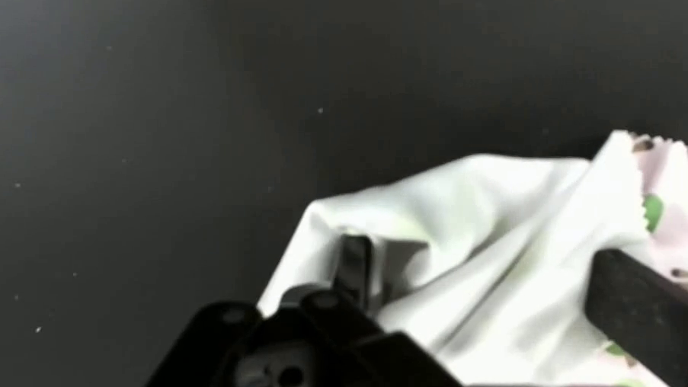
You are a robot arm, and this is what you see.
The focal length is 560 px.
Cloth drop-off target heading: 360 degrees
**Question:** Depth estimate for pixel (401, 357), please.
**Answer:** Relative to the camera, pixel (401, 357) sits at a depth of 9.4 cm.

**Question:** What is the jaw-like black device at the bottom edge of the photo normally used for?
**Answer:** It is a gripper, used for grasping and holding objects.

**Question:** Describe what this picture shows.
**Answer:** A black gripper is at a crumpled white cloth with some pink and green patterning, lying on a dark surface.

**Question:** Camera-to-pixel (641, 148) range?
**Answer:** Pixel (641, 148) lies at roughly 14.3 cm from the camera.

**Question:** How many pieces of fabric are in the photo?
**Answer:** There is one piece of fabric.

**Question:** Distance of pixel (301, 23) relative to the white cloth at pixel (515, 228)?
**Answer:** The distance separating the white cloth at pixel (515, 228) and pixel (301, 23) is roughly 7.9 cm.

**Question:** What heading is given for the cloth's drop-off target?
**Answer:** 360 degrees

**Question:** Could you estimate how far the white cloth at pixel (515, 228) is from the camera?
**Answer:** The z-distance from the camera to the white cloth at pixel (515, 228) is 15.1 cm.

